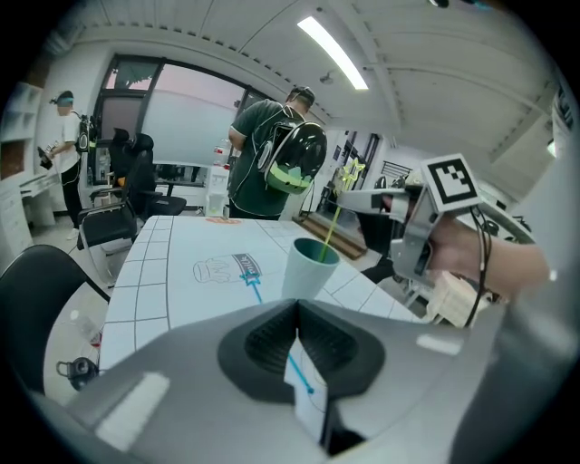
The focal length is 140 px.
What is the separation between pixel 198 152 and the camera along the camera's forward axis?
2.062m

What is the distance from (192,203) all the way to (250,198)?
208.0cm

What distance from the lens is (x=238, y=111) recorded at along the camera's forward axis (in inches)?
81.76

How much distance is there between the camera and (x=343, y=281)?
358mm

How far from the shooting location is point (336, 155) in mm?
3927

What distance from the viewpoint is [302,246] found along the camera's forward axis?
0.769 ft

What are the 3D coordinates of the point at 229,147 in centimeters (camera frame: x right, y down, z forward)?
(-107.0, -141.1, 193.6)

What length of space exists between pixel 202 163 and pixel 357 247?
351.8cm

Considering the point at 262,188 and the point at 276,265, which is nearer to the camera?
the point at 276,265

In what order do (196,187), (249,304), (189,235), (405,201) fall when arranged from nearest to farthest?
(405,201) < (249,304) < (189,235) < (196,187)

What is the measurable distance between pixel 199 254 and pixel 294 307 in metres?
0.287

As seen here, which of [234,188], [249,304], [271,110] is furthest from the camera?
[234,188]

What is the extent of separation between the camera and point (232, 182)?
34.84 inches

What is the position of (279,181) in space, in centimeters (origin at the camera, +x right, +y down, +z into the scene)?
(-7.4, -25.8, 67.5)

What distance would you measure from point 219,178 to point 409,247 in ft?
7.969

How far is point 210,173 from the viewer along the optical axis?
1.849 metres

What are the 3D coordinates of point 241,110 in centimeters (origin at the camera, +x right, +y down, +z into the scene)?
(-105.3, -244.6, 209.4)

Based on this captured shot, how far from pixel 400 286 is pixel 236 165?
293.9cm

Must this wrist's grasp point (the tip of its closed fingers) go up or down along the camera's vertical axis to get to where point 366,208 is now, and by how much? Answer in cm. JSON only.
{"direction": "up", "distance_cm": 8.5}

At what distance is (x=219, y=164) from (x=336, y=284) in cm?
246.7

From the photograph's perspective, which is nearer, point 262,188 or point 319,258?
point 319,258

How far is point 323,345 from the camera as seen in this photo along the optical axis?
7.0 cm

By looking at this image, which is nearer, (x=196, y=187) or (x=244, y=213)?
(x=244, y=213)

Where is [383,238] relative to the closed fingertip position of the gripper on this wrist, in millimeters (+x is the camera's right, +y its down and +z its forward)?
(129, -43, 76)

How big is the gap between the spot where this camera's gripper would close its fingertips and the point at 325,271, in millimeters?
84

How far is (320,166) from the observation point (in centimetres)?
73.5

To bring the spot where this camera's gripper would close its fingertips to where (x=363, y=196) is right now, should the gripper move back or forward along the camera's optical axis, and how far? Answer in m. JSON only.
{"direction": "forward", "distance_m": 0.065}
